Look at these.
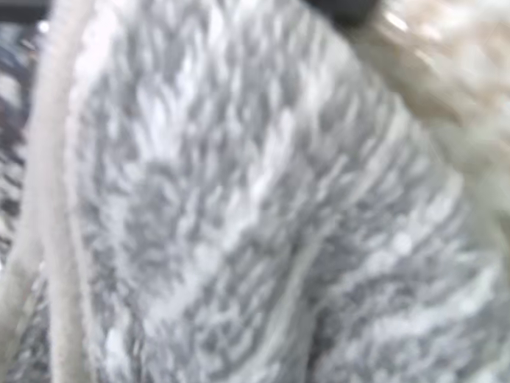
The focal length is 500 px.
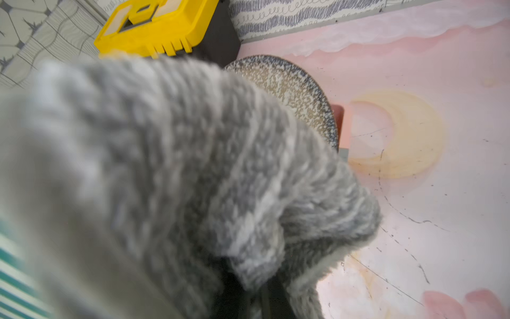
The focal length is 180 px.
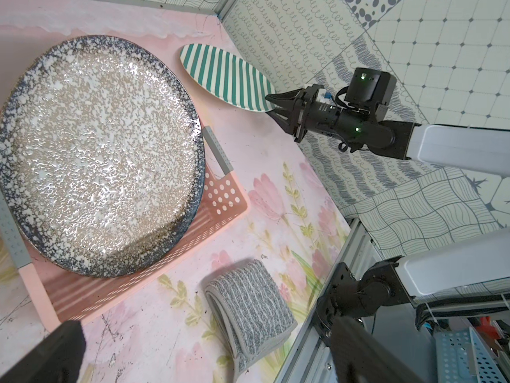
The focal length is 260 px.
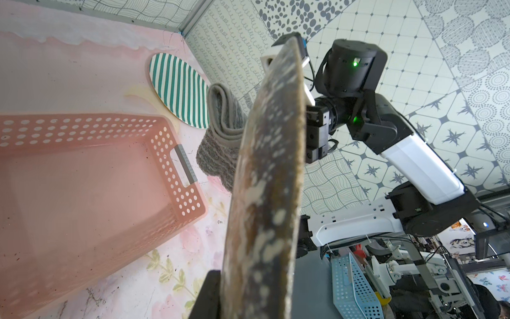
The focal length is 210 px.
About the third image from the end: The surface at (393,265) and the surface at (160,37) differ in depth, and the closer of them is the surface at (393,265).
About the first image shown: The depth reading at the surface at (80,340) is 7.7 centimetres.
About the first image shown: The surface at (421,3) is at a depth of 7.9 centimetres.
